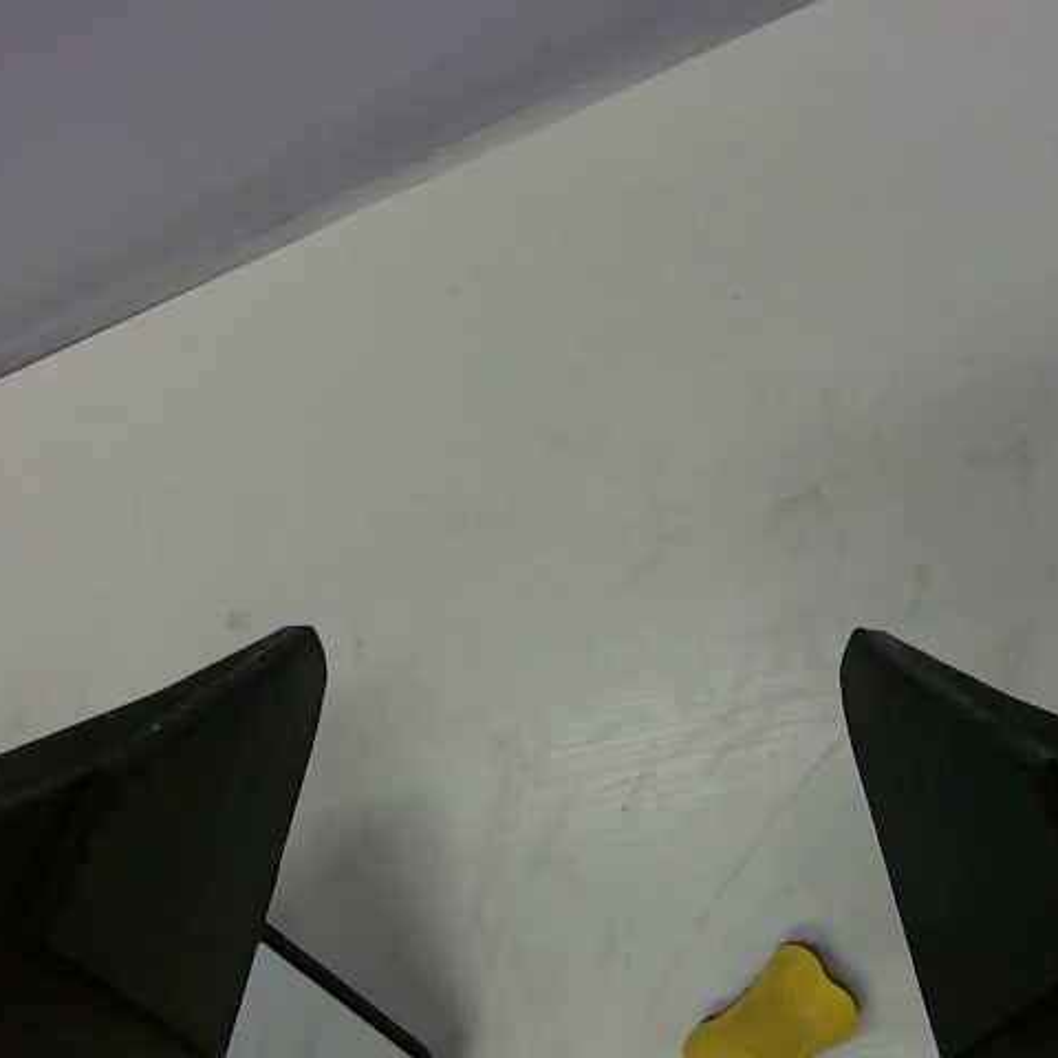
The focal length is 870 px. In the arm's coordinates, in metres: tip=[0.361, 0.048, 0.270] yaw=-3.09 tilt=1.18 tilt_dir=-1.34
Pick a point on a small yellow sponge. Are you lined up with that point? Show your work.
Small yellow sponge: at (794, 1012)
Going straight down, the gripper lands at: (812, 716)
Offset right in the picture ≈ -0.012 m
Offset up in the picture ≈ -0.119 m
Picture right, in the arm's axes = (cos(yaw), sin(yaw)) = (cos(-3.09), sin(-3.09)) = (-0.999, -0.052)
Picture up, in the arm's axes = (-sin(yaw), cos(yaw)) = (0.052, -0.999)
Move = offset right × picture right + offset up × picture up = -0.012 × (-0.999, -0.052) + (-0.119) × (0.052, -0.999) = (0.006, 0.120) m
Target = tip + move = (0.361, 0.048) + (0.006, 0.120) = (0.367, 0.168) m
Distance to move = √(0.006² + 0.120²) = 0.120 m
Lined up (within 0.02 m)? 0.120 ≥ 0.02, so no
